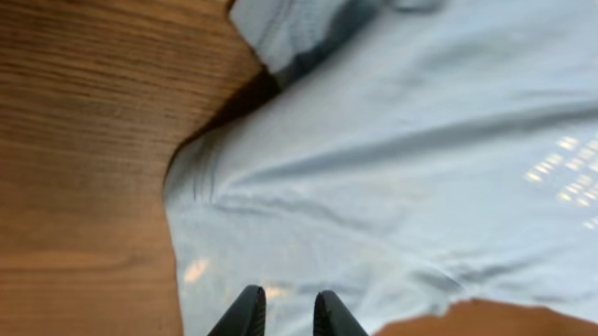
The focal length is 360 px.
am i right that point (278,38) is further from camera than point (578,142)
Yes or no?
no
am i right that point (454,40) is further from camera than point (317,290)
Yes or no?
no
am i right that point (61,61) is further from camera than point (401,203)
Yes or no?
no
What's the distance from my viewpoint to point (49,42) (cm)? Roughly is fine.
13 centimeters
